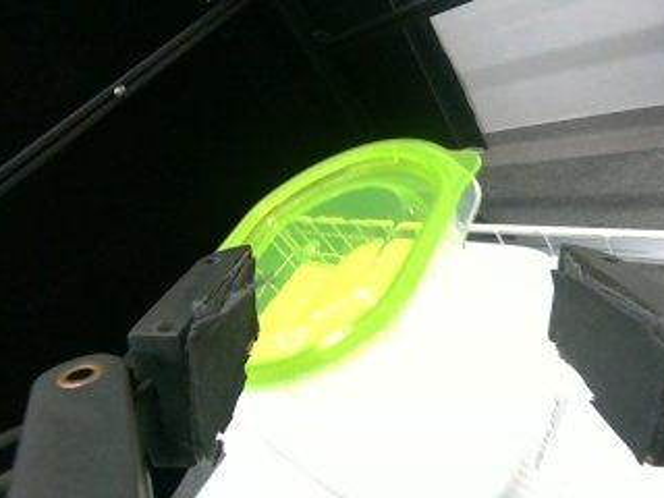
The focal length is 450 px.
The spot at pixel x=532, y=73 or the spot at pixel x=121, y=220: which one is farther away from the camera?
1) the spot at pixel x=532, y=73 2) the spot at pixel x=121, y=220
1) the spot at pixel x=532, y=73
Estimate the distance between the camera and the spot at pixel x=411, y=44.
1) 1.23 metres 2) 0.85 metres
1) 1.23 metres
Tell me the depth offset from the spot at pixel x=169, y=77 to the spot at pixel x=548, y=216.
1) 1.83 metres 2) 1.01 metres 3) 0.31 metres 4) 0.56 metres
3) 0.31 metres
How far is the spot at pixel x=602, y=131 beyond the spot at pixel x=152, y=28 as seen from the camera?
1) 0.06 metres 2) 0.24 metres 3) 0.46 metres 4) 0.12 metres
3) 0.46 metres
